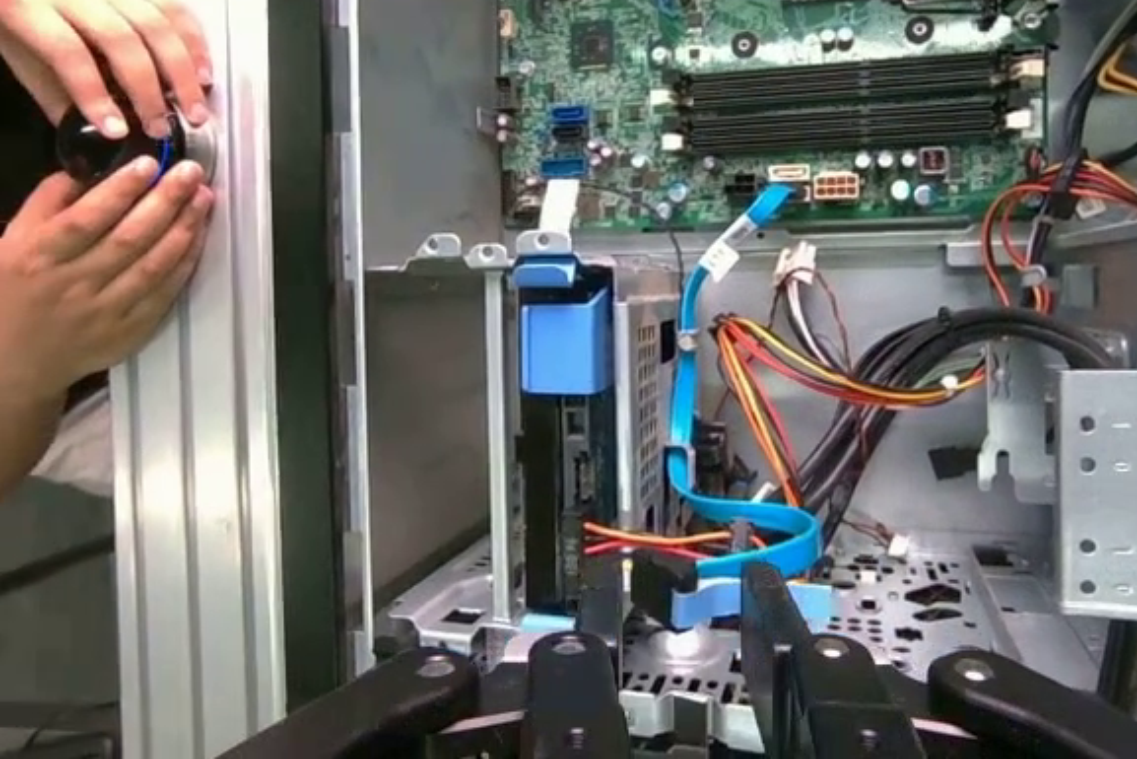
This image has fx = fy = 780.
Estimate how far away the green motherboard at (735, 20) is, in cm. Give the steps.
Real size ≈ 24.9 cm
Edge pixels: (499, 20), (1049, 20)
Size in pixels = 1049 - 499 = 550 px
Distance = focal length · real size / size in pixels = 780 · 24.9 / 550 = 35.3 cm
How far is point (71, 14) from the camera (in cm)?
38.3
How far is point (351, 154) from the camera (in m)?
0.238
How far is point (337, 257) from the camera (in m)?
0.239
